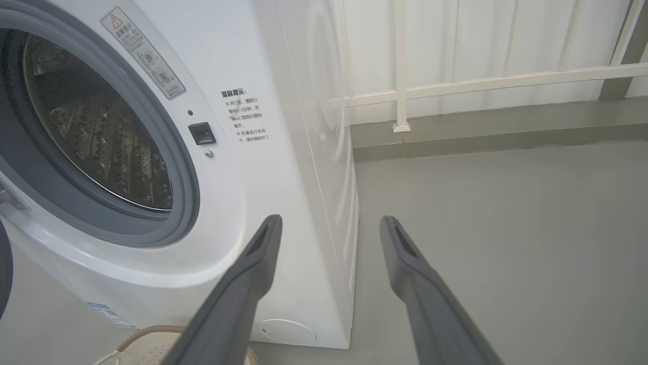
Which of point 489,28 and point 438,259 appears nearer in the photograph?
point 438,259

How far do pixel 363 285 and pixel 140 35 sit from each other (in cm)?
56.0

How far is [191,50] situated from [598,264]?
77.8 cm

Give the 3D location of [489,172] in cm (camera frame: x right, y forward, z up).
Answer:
(54.4, 80.8, 3.1)

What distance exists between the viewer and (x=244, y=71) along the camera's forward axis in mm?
184

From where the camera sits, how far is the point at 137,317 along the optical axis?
0.508 meters

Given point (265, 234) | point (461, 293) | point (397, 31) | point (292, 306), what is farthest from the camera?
point (397, 31)

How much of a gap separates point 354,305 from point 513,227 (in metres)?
0.440

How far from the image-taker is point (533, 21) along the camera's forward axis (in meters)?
0.775

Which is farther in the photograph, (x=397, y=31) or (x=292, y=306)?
(x=397, y=31)

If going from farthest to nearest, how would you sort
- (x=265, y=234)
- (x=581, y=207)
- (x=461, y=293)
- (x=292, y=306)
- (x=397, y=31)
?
(x=397, y=31), (x=581, y=207), (x=461, y=293), (x=292, y=306), (x=265, y=234)

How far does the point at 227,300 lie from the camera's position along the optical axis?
63mm

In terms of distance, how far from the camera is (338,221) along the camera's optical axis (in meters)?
0.385

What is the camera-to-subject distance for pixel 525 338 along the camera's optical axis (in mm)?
412

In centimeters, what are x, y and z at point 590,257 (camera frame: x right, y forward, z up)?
(56.6, 50.2, -15.9)

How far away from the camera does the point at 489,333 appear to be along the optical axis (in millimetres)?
431

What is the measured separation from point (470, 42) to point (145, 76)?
99.5cm

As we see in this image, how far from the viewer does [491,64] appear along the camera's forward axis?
871 mm

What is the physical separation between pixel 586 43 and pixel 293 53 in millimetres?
1124

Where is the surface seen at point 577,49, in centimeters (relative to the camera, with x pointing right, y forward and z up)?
(86.3, 79.6, 44.8)

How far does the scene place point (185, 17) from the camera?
0.169 meters

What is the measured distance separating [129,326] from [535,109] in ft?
4.885

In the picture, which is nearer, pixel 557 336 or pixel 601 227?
pixel 557 336
